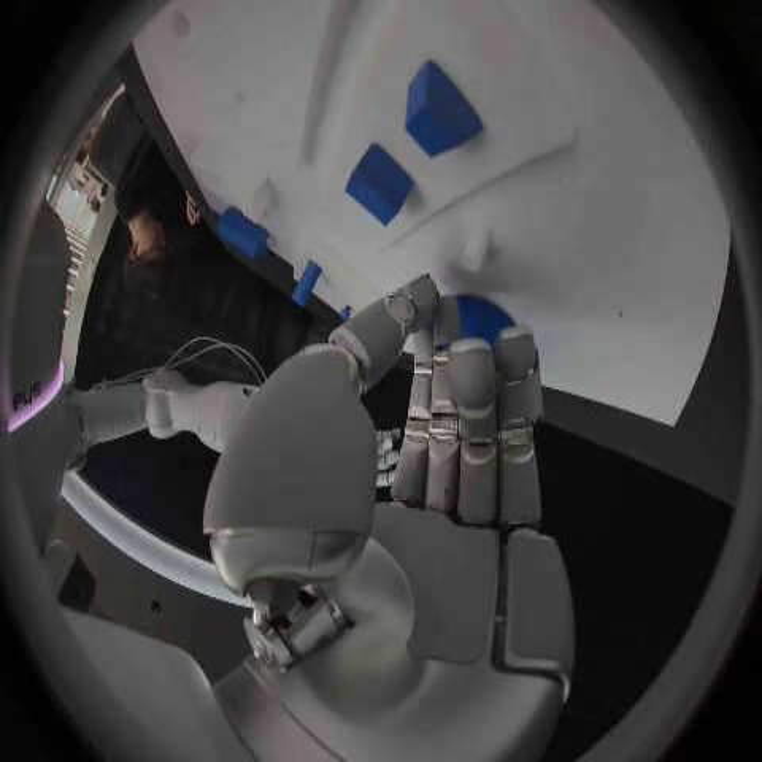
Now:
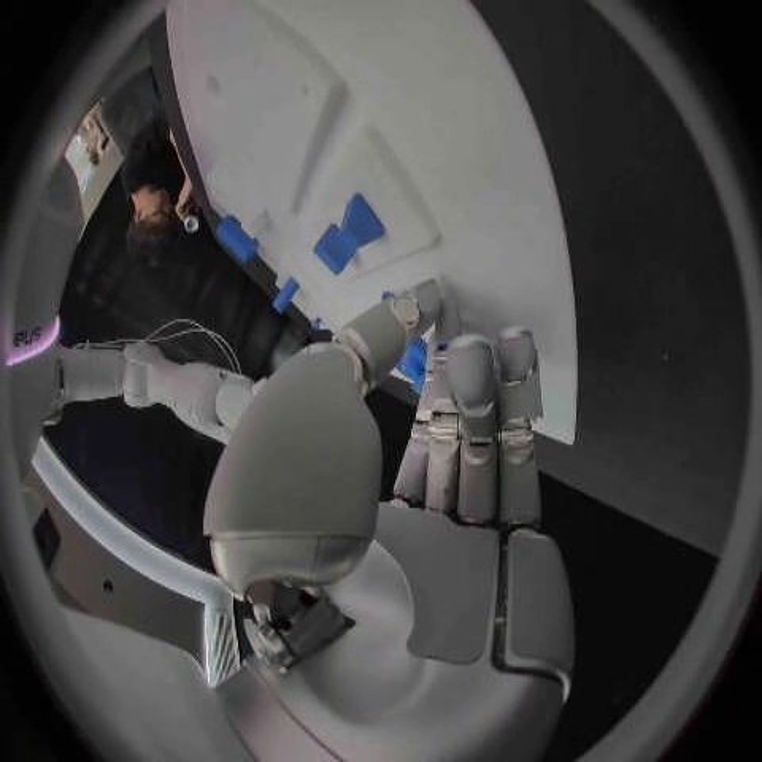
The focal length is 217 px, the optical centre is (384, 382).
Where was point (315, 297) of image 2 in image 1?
[343, 279]
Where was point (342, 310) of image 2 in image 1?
[377, 290]
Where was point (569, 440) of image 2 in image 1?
[672, 419]
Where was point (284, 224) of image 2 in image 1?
[295, 187]
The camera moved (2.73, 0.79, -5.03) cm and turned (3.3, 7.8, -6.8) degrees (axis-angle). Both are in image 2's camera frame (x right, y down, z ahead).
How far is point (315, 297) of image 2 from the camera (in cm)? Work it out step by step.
Match in image 1: (343, 279)
Lens distortion: too large to triangulate
Depth by eye ≈ 27.4 cm
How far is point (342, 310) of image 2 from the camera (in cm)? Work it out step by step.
Match in image 1: (377, 290)
Lens distortion: too large to triangulate
Depth by eye ≈ 25.2 cm
